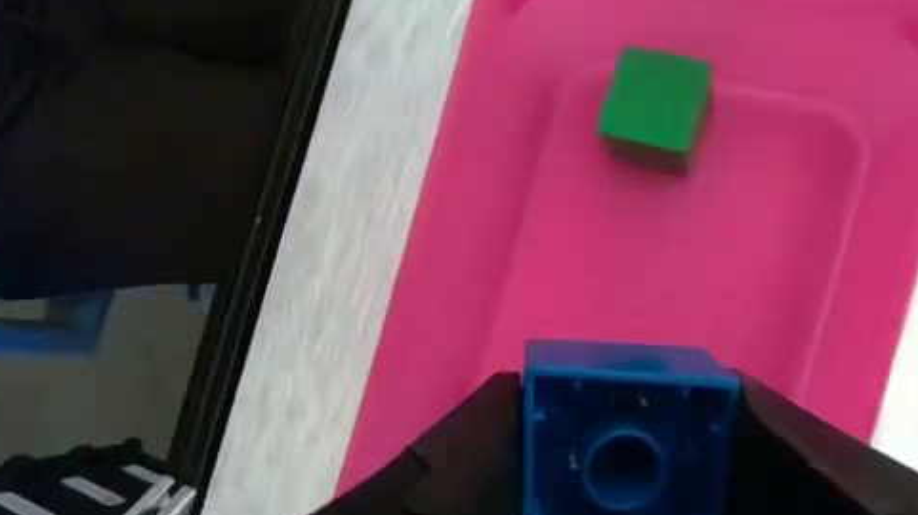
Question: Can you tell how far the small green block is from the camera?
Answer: Estimated at 19.6cm.

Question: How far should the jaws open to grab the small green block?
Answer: I'd estimate 3.1cm.

